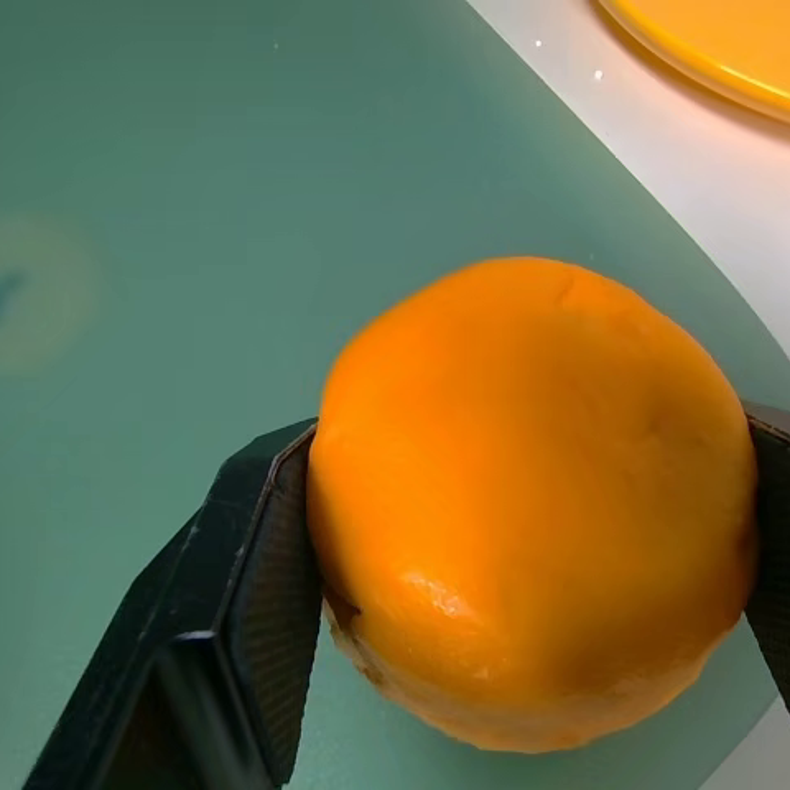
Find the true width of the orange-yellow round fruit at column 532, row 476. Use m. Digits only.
0.053
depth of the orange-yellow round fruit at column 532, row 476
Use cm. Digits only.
7.0
